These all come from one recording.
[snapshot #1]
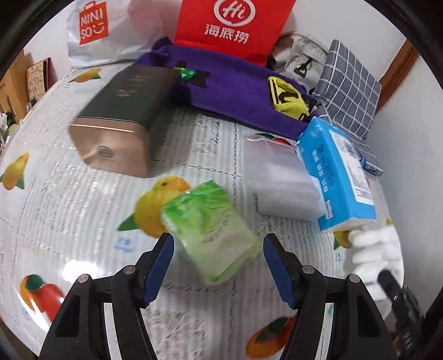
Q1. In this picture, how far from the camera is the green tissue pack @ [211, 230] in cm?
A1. Maybe 12.2 centimeters.

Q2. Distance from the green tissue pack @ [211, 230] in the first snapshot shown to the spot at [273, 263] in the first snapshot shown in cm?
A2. Somewhere around 5.1 centimeters.

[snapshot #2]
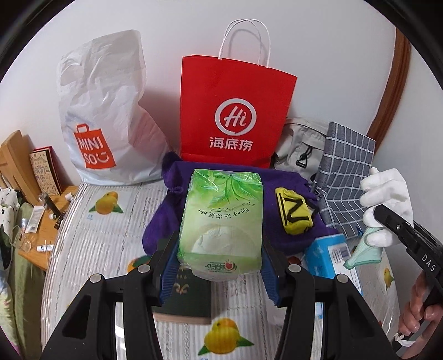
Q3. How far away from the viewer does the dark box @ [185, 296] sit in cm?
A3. The camera is 18.1 centimeters from the dark box @ [185, 296].

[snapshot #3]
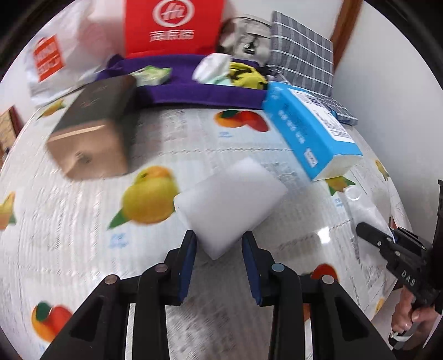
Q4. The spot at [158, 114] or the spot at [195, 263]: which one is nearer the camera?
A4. It looks like the spot at [195, 263] is nearer.

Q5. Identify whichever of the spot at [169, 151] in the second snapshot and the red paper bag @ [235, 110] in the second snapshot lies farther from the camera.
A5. The spot at [169, 151] in the second snapshot is the more distant one.

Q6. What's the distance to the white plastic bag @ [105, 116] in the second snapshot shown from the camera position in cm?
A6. It's 20.9 centimeters away.

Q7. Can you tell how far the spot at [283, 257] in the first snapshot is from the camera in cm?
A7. I'd say 8.5 centimeters.

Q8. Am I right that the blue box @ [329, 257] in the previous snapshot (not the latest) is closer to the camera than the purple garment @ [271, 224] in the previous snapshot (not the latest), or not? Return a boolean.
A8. true

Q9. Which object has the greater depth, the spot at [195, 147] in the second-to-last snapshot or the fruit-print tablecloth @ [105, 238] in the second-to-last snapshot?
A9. The spot at [195, 147] in the second-to-last snapshot is the farther one.

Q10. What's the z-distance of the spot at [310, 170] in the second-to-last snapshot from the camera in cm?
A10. I'd say 41.8 centimeters.

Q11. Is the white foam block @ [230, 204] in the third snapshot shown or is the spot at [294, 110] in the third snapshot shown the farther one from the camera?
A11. That's the spot at [294, 110] in the third snapshot shown.

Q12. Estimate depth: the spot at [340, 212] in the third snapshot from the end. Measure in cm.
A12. Depth: 15.6 centimeters.

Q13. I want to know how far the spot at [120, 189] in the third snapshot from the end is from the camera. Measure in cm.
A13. 14.6 centimeters from the camera.

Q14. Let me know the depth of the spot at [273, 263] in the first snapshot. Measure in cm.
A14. 9.3 centimeters or so.

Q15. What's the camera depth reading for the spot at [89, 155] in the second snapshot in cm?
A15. I'd say 25.5 centimeters.

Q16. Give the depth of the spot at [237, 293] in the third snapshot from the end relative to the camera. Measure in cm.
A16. It's 13.1 centimeters away.

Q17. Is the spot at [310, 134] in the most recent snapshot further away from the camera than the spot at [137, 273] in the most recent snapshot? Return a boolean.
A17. true

